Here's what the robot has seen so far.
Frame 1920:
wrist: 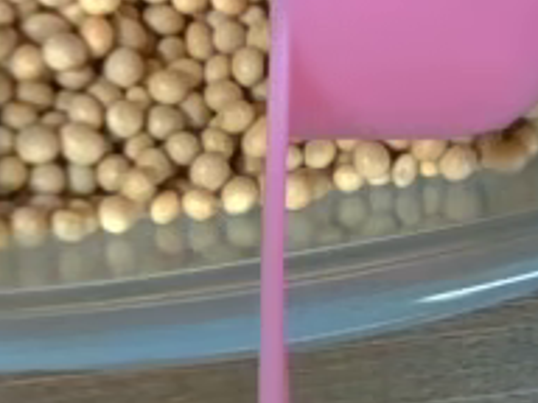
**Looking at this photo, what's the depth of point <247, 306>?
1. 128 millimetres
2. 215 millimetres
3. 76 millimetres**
1. 128 millimetres

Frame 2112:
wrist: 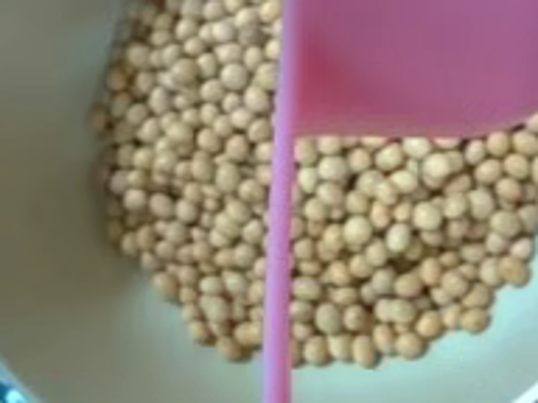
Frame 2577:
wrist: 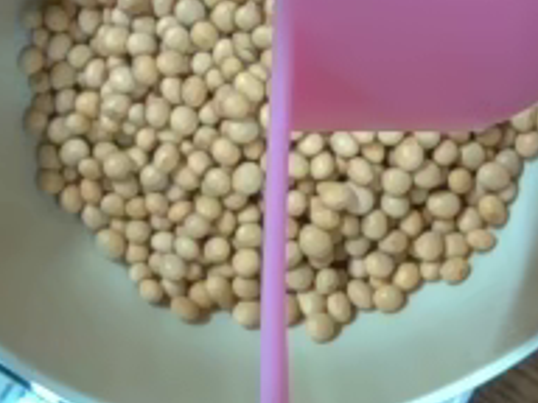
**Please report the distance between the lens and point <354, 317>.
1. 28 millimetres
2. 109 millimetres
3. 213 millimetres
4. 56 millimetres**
3. 213 millimetres

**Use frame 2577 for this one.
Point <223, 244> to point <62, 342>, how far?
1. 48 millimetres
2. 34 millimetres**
1. 48 millimetres

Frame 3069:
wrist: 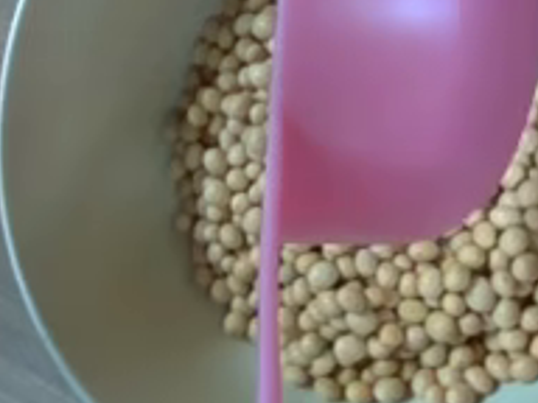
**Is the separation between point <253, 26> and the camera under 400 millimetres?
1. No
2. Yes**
2. Yes

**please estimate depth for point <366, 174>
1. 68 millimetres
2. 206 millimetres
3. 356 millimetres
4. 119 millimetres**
4. 119 millimetres

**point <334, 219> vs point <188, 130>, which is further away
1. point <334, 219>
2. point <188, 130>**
2. point <188, 130>

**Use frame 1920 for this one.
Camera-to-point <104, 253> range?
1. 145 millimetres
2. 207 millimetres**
1. 145 millimetres

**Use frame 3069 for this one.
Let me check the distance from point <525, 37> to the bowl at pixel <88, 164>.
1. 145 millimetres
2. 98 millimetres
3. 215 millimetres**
1. 145 millimetres

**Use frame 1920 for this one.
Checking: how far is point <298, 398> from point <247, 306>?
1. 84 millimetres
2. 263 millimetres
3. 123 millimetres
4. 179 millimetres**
1. 84 millimetres

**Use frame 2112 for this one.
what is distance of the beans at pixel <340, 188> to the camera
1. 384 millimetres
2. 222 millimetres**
2. 222 millimetres

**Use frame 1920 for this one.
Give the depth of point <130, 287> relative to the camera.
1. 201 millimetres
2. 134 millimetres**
2. 134 millimetres

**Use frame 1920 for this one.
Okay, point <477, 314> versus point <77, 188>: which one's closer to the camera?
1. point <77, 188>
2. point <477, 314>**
1. point <77, 188>

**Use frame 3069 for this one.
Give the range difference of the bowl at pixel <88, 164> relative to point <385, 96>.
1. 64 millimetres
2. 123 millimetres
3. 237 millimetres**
2. 123 millimetres

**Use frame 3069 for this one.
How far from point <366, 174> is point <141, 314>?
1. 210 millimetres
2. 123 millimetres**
2. 123 millimetres

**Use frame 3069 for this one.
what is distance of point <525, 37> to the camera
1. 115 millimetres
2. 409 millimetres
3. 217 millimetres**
1. 115 millimetres

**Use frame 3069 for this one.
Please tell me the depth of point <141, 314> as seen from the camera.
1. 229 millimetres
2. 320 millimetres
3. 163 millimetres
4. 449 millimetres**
1. 229 millimetres

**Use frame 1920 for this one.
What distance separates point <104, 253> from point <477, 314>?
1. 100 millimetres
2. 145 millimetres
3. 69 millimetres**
1. 100 millimetres

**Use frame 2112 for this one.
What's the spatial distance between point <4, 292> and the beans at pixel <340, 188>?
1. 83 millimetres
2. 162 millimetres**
1. 83 millimetres

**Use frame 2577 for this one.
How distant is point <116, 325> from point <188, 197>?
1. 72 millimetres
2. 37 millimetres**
2. 37 millimetres

